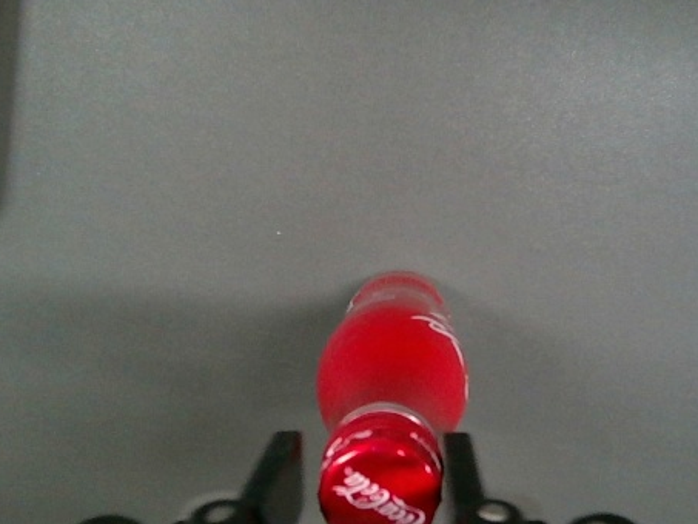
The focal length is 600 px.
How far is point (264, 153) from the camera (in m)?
0.299
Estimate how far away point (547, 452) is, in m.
0.319
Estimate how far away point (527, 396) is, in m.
0.315
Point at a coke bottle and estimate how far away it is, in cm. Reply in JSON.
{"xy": [392, 367], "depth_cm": 17.7}
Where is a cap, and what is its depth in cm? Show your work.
Position in the image: (382, 466)
Edges: (321, 480), (441, 480)
Size in the image = 441 − 321 = 120 px
True size ≈ 2.6 cm
Depth = focal length × true size / size in the image = 600 × 2.6 / 120 = 13.0 cm
